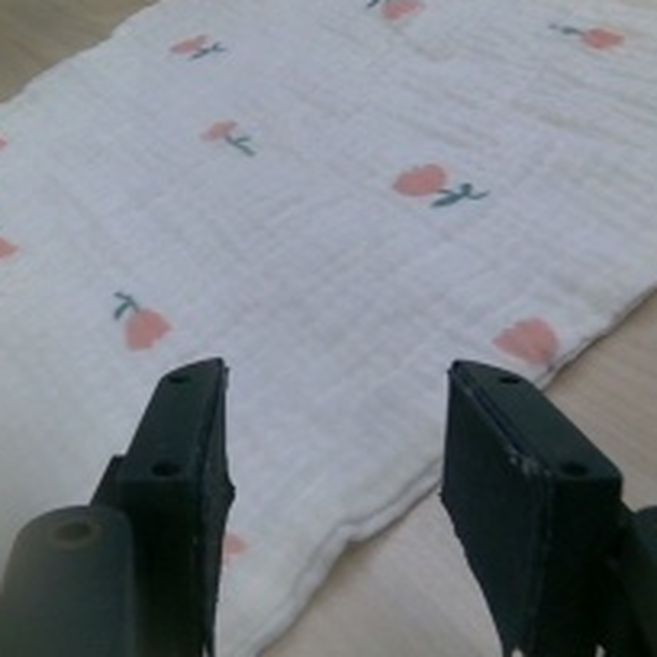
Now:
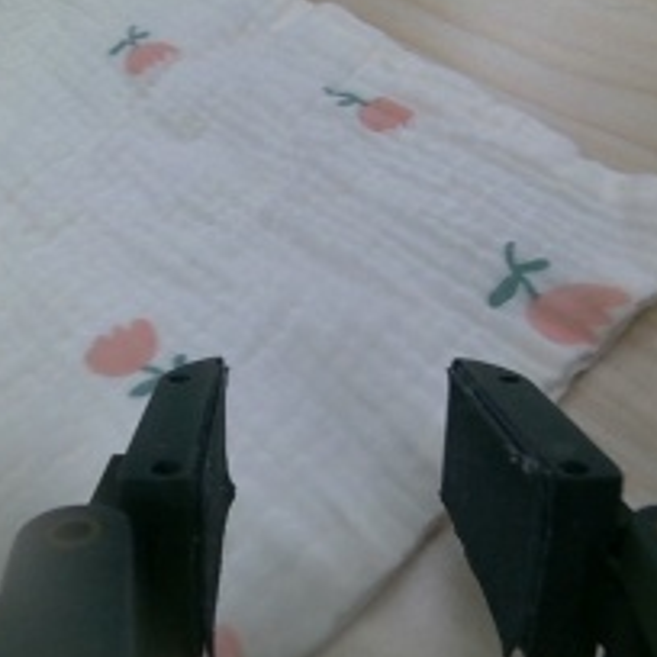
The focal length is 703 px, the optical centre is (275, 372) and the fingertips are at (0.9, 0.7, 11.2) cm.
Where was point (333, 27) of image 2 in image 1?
out of view
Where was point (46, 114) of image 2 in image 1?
[320, 47]
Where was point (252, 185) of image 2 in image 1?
[502, 84]
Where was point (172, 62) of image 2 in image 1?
[420, 11]
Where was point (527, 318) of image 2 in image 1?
out of view
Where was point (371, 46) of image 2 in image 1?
out of view
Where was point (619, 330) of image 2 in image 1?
out of view
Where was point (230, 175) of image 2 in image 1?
[482, 79]
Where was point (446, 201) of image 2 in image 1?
out of view
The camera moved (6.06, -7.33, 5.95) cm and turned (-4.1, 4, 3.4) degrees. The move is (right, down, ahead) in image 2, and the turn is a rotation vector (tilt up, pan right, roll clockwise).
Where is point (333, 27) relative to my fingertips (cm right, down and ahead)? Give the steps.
In image 1: out of view, so can't triangulate
Depth by eye ≈ 20.8 cm
Right of the camera = (x − centre x) × depth / focal length = (333 − 275) × 20.8 / 703 = 1.7 cm
Down from the camera = (y − centre y) × depth / focal length = (27 − 372) × 20.8 / 703 = -10.2 cm
Offset = (right, down, depth) − fingertips = (1.7, -10.2, 20.8) − (0.9, 0.7, 11.2) = (0.8, -10.9, 9.6) cm
Between the fingers? no
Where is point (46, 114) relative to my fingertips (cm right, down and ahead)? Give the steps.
In image 1: (320, 47)
Lens distortion: small
With the camera's turn undone = (320, 47) rotated by (4.1, -4, -3.4) degrees = (250, -17)
Parallax in x = 250 − 46 = 204 px
Pixels from centre = 250 − 275 = -25 px
Depth = (focal length × move right − pixels from centre × move ahead) / parallax = (703 × 6.06 − (-25) × 5.95) / 204 = (4260.18 − (-148.75)) / 204 = 4408.93 / 204 = 21.6 cm
Right of the camera = (x − centre x) × depth / focal length = (46 − 275) × 21.6 / 703 = -7.0 cm
Down from the camera = (y − centre y) × depth / focal length = (114 − 372) × 21.6 / 703 = -7.9 cm
Offset = (right, down, depth) − fingertips = (-7.0, -7.9, 21.6) − (0.9, 0.7, 11.2) = (-7.9, -8.6, 10.4) cm
Between the fingers? no
